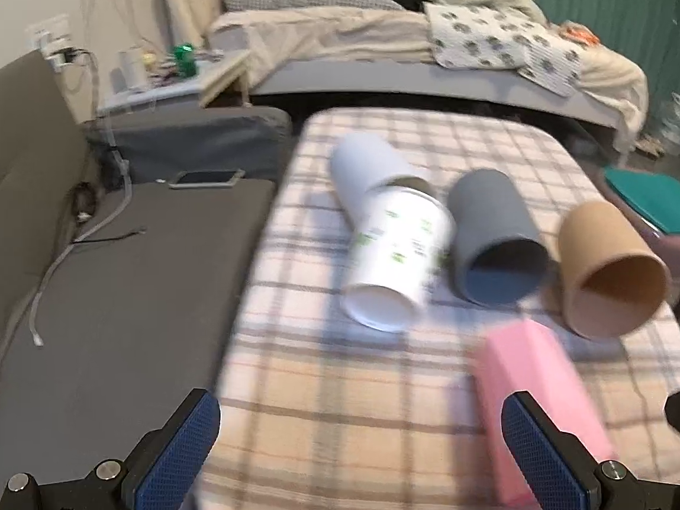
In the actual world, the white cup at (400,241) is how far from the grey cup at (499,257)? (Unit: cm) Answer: About 11.0 centimetres.
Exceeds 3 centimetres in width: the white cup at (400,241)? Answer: Yes.
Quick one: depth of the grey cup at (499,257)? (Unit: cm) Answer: About 28.7 centimetres.
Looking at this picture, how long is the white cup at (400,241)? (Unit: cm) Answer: About 9.8 centimetres.
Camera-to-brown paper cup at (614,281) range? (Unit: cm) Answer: About 25.9 centimetres.
